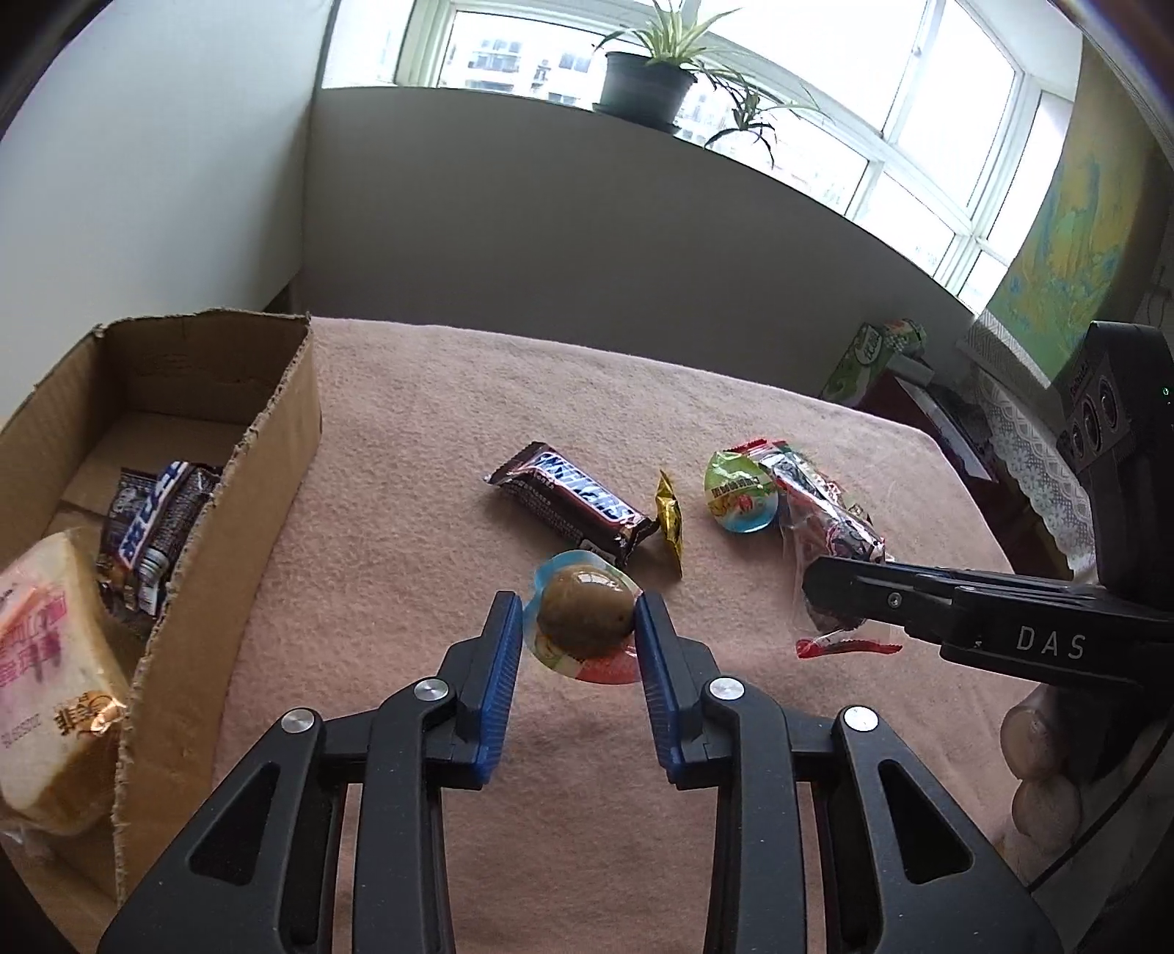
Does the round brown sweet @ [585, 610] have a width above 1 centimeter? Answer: Yes
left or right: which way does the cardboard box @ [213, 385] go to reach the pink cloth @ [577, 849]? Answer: Right
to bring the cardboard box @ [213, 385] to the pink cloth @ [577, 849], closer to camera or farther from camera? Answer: Closer
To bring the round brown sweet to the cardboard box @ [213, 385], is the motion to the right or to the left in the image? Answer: Left
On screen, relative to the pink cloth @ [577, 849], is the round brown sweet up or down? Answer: Up
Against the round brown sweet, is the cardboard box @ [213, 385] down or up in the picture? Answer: Up
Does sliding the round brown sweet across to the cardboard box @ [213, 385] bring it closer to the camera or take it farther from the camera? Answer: Farther
